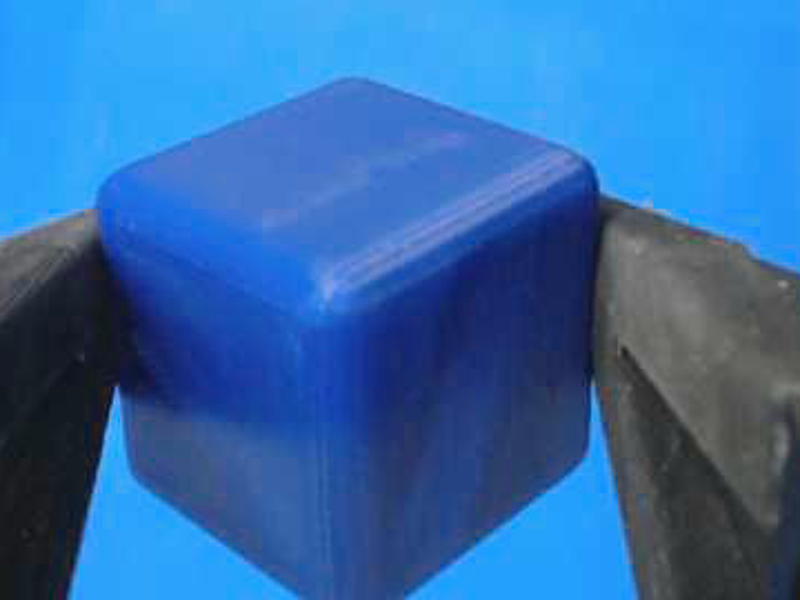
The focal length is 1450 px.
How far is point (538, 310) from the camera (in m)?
0.141
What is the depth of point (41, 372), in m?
0.123
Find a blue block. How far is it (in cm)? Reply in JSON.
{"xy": [356, 270], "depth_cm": 12.3}
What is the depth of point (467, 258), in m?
0.131
